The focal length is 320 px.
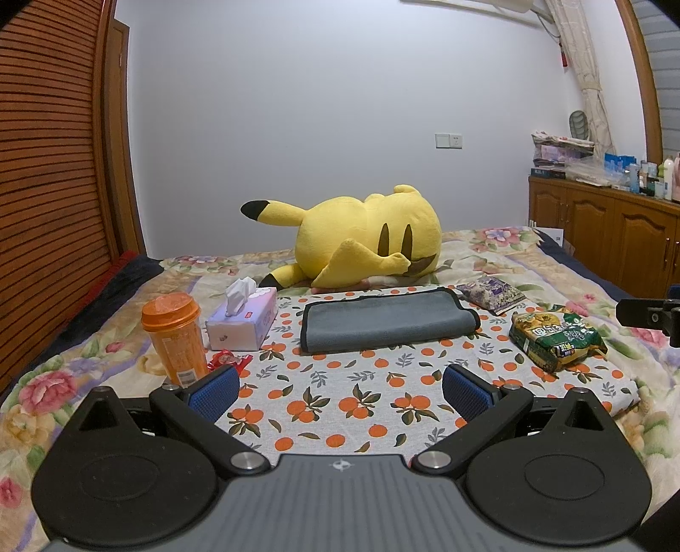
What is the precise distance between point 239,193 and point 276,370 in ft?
5.12

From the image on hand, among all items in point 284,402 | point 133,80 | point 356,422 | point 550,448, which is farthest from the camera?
point 133,80

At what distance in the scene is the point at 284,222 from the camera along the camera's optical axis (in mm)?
790

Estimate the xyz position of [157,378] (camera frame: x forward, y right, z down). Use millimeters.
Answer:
(456, -315, 143)

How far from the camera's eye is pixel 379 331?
505 mm

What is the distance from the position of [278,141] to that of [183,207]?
0.71 meters

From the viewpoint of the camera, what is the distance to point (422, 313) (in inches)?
22.39

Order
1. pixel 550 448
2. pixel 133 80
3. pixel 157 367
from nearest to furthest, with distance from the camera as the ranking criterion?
1. pixel 550 448
2. pixel 157 367
3. pixel 133 80

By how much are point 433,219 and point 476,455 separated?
0.78 meters

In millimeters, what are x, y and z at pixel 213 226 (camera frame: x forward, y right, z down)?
(1807, -795, -418)

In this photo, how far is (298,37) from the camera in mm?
1399

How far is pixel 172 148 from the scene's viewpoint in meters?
1.60

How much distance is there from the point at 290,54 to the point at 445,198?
4.262 ft

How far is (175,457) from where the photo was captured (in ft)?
0.18

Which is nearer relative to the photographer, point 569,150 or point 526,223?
point 569,150

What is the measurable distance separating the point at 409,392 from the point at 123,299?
741 mm

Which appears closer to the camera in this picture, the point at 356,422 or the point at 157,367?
the point at 356,422

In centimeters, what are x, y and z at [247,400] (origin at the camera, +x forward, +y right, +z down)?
(39.3, -12.7, 14.1)

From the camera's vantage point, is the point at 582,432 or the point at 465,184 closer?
the point at 582,432

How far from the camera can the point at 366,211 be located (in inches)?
31.69

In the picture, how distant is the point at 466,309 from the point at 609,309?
1.379ft

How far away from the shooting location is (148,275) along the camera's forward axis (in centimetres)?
83.9

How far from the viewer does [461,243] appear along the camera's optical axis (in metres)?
1.07
